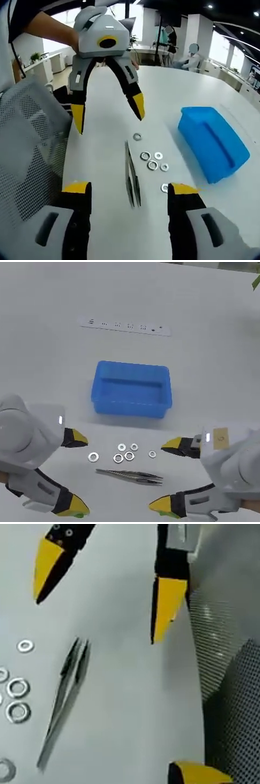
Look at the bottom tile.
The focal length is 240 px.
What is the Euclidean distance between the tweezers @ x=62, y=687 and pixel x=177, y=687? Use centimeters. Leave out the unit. 10.1
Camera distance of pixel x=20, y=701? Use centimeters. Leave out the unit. 17.0
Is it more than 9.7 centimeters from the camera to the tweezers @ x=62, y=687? yes
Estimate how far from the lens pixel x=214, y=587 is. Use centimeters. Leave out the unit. 31.9
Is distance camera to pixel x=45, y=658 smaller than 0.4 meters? yes
